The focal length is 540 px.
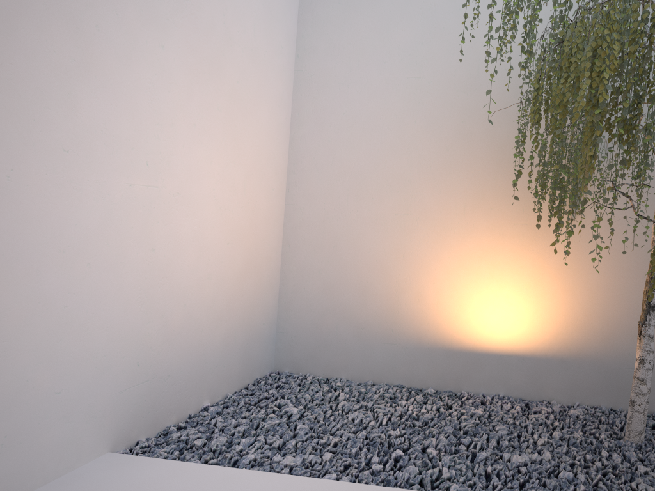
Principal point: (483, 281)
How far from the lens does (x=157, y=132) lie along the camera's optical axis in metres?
2.34

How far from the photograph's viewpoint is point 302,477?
2.18 m

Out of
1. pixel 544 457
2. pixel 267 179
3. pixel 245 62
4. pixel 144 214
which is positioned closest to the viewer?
pixel 144 214

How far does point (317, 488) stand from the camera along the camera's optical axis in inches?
83.0

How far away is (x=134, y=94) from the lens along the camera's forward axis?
219 cm

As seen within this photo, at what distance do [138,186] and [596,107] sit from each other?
1.90 m

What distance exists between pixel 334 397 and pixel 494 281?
1.23 m

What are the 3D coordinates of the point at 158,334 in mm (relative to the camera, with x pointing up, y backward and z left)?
(-242, -2496, 1480)

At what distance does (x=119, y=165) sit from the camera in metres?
2.15

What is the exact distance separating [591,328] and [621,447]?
2.78 ft

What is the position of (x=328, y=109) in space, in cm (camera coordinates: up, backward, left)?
(114, -355, 101)

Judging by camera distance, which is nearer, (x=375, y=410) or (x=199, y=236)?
(x=199, y=236)

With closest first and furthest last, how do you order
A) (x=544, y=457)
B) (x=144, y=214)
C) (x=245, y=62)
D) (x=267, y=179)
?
1. (x=144, y=214)
2. (x=544, y=457)
3. (x=245, y=62)
4. (x=267, y=179)

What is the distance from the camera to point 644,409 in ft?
9.63

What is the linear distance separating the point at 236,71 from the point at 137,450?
76.7 inches

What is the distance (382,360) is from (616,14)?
2.57 metres

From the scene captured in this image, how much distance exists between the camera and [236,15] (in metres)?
2.83

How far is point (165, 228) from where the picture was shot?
8.07 feet

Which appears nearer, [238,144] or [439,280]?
[238,144]

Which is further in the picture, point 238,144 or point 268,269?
point 268,269

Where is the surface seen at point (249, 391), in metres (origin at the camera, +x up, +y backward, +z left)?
(-0.67, -3.26, 1.38)

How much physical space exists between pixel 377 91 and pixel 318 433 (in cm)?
216

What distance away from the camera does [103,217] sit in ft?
6.87
